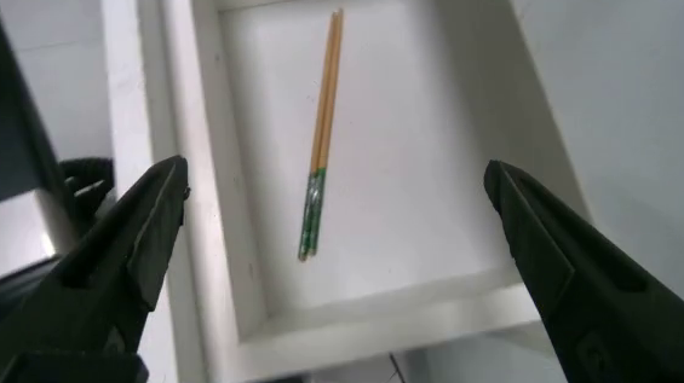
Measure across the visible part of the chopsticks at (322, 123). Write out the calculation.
True size ≈ 23.5 cm
Opposite edges: (306, 258), (337, 11)
Size in the image = √((337 − 306)² + (258 − 11)²) = 249 px
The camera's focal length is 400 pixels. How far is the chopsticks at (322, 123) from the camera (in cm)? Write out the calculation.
Distance from the camera = focal length × true size / size in the image = 400 × 23.5 / 249 = 37.8 cm
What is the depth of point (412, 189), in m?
0.340
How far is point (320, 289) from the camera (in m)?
0.325
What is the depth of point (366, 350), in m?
0.187
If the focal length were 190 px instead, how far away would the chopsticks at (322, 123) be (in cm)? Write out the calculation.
Distance from the camera = focal length × true size / size in the image = 190 × 23.5 / 249 = 17.9 cm
